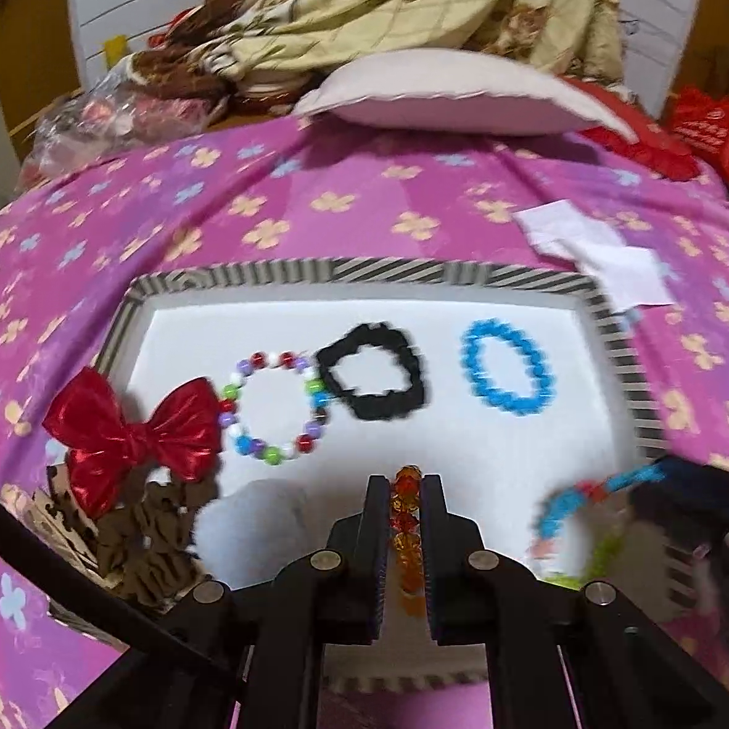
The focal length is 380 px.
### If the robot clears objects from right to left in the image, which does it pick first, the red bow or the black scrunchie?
the black scrunchie

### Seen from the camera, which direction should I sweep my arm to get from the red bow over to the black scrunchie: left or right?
right

